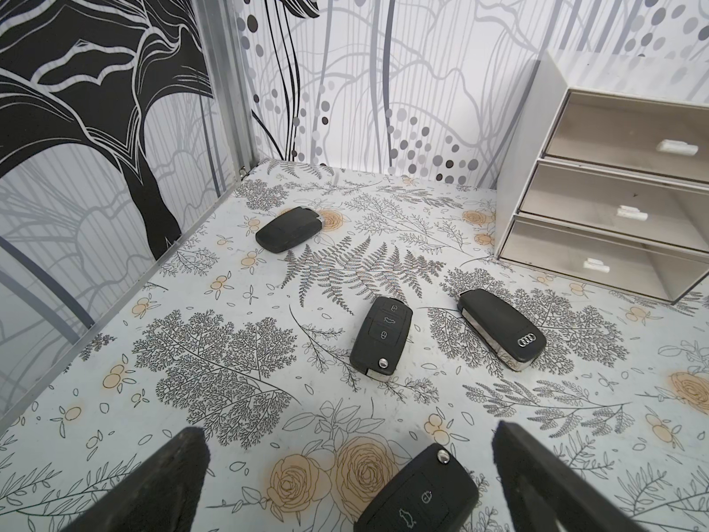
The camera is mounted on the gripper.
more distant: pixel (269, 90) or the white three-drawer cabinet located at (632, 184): pixel (269, 90)
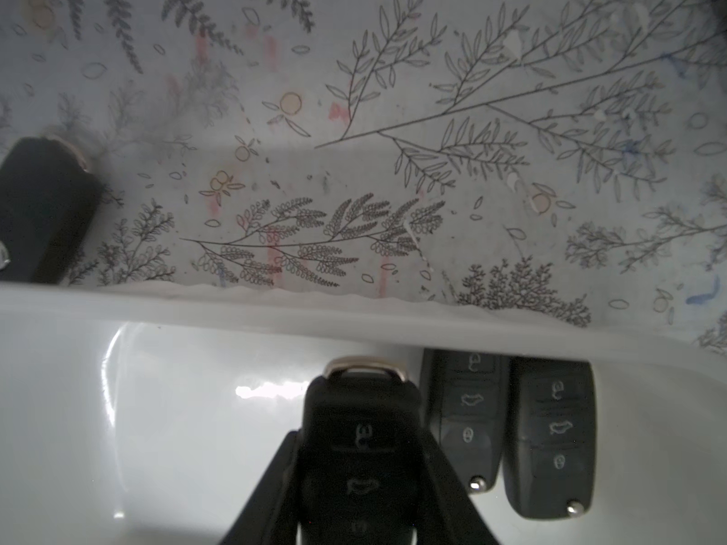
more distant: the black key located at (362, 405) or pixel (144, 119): pixel (144, 119)
